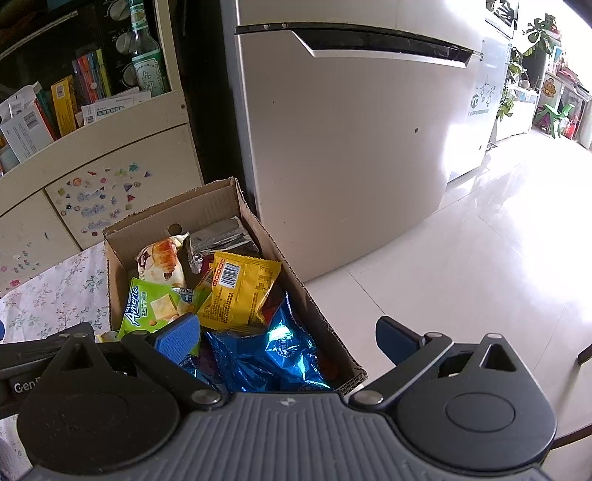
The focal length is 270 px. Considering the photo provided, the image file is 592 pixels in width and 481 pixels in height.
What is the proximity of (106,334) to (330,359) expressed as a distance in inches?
8.24

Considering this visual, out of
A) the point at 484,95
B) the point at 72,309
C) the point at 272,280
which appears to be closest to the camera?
the point at 272,280

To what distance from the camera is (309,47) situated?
286 mm

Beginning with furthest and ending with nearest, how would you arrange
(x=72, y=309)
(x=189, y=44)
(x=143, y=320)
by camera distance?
1. (x=189, y=44)
2. (x=72, y=309)
3. (x=143, y=320)

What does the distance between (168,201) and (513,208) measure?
1278 mm

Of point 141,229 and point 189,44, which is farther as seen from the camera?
point 189,44

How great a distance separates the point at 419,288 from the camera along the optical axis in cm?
66.7

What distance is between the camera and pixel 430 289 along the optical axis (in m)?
0.665

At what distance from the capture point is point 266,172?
0.398 metres

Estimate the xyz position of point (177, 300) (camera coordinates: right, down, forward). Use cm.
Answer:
(-10.4, 4.6, 24.4)

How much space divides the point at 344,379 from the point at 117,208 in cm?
42.9

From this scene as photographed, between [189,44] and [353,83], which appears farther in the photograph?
[189,44]

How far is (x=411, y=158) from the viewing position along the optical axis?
53.6cm

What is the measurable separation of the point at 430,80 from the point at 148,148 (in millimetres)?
529

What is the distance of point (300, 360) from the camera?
0.197 metres

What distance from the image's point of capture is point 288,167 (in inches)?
16.08

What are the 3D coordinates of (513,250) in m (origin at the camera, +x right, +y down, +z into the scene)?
(0.813, -0.008, 0.739)

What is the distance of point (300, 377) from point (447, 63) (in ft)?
2.016

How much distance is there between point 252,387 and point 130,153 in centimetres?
37.5

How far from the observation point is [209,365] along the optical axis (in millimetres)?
222

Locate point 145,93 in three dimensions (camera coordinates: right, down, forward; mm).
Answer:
(-212, -238, 320)

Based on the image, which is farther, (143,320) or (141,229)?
(141,229)

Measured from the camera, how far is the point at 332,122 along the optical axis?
1.256 feet
